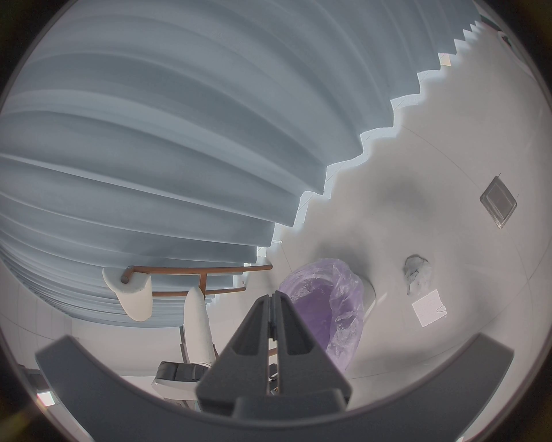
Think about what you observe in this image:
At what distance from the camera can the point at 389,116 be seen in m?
0.387

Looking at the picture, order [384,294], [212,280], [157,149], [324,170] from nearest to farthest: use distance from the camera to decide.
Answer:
1. [157,149]
2. [384,294]
3. [324,170]
4. [212,280]

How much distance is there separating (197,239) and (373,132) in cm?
84.1

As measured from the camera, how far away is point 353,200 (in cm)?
55.1

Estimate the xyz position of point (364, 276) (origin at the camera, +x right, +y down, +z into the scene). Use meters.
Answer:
(0.318, 0.196, 0.471)

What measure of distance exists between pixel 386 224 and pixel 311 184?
31.3 centimetres

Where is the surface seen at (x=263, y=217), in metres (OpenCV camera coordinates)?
(-0.049, -0.017, 0.609)

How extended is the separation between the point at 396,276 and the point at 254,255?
0.719m

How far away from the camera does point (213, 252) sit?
0.716 meters

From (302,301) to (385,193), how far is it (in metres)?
0.461

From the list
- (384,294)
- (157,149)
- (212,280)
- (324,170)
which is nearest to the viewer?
(157,149)

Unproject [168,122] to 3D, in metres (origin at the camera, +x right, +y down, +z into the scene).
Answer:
(-0.257, -0.235, 0.267)

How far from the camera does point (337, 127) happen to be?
1.352 feet

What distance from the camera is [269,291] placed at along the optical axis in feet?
2.681

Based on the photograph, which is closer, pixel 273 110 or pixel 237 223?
pixel 273 110

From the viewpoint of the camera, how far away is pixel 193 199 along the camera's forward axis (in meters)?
0.410

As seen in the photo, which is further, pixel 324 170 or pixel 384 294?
pixel 324 170

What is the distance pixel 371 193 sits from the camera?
499mm

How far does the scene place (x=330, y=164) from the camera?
60.1 cm

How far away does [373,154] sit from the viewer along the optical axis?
19.63 inches

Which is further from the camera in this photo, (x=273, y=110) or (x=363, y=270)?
(x=363, y=270)

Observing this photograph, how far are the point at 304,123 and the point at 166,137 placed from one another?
39.2cm

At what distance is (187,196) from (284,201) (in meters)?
0.394
